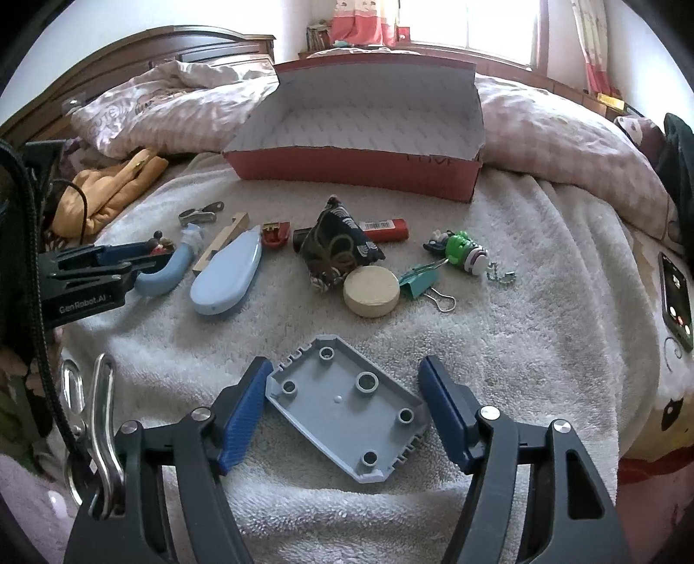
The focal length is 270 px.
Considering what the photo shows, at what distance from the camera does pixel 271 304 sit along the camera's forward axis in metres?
0.154

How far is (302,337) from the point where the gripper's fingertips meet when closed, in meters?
0.028

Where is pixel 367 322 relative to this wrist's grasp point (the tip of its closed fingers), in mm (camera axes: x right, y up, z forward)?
(10, 20, 12)

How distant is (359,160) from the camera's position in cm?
22.2

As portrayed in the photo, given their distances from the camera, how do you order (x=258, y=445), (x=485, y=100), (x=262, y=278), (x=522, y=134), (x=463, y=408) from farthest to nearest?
(x=485, y=100), (x=522, y=134), (x=262, y=278), (x=258, y=445), (x=463, y=408)

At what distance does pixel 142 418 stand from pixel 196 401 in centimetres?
4.0

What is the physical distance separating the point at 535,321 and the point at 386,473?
0.413ft

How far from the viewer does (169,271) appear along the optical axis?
0.536 feet

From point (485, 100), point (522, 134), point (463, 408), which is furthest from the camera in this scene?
point (485, 100)

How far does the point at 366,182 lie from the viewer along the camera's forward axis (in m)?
0.245

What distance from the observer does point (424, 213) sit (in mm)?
213

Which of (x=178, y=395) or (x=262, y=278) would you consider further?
(x=262, y=278)

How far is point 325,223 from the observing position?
14.5cm

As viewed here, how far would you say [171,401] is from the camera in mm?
105

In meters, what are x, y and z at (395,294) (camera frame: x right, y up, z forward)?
(0.026, -0.001, 0.140)

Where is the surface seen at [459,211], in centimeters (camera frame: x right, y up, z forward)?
(10.0, 7.2, 21.5)

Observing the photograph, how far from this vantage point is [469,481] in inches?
3.18

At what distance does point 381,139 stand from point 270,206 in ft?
0.517

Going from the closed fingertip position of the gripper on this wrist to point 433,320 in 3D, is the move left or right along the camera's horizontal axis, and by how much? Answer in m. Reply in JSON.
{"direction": "right", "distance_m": 0.046}

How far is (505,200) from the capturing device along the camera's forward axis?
8.84 inches

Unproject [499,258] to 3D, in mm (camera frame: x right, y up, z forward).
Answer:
(113, 25, 173)

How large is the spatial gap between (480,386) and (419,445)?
43 millimetres

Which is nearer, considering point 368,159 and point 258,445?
point 258,445

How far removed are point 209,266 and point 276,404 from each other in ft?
0.359

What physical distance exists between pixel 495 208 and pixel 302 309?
0.200 m

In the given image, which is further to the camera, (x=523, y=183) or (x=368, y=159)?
(x=523, y=183)

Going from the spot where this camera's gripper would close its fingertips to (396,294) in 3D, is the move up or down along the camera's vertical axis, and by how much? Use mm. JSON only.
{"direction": "up", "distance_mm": 35}
